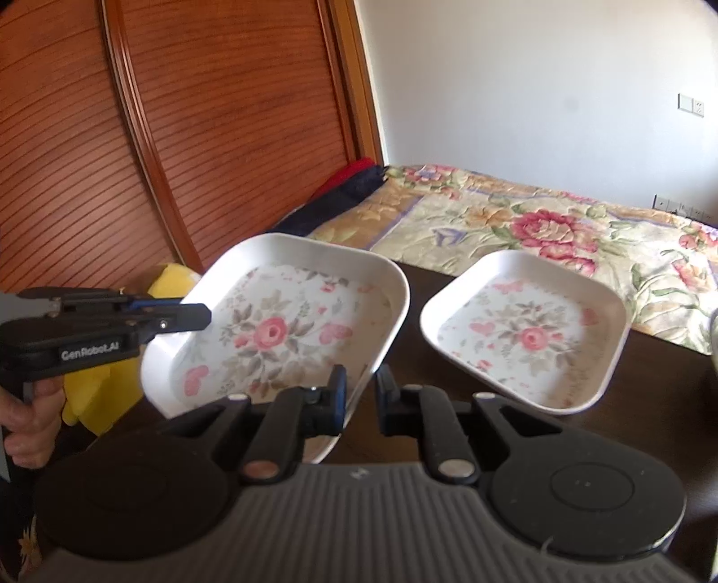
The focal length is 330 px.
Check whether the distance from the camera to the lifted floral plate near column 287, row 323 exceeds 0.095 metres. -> Yes
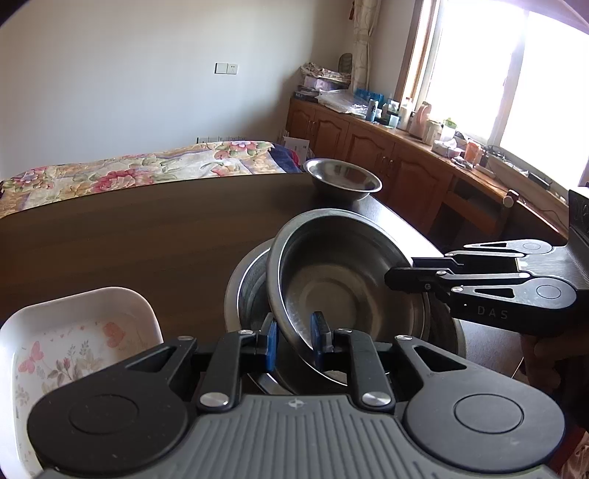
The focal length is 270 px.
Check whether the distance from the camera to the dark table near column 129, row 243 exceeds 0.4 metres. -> No
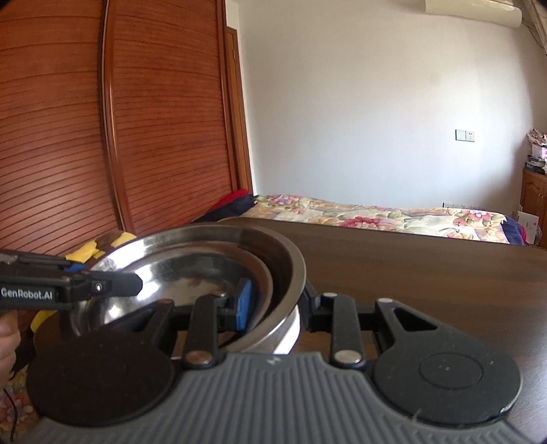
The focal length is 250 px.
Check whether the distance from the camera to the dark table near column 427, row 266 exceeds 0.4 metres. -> No
